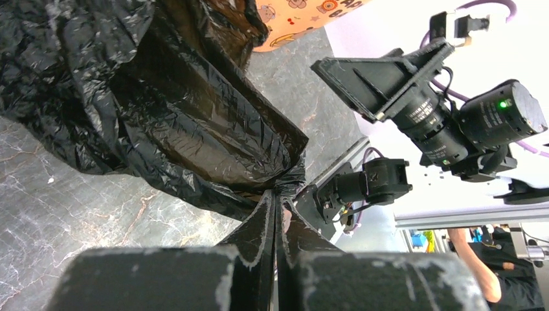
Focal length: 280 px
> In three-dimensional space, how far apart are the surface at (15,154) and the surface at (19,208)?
43 mm
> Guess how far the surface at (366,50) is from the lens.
777 mm
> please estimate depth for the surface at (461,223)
800 mm
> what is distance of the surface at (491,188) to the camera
531 mm
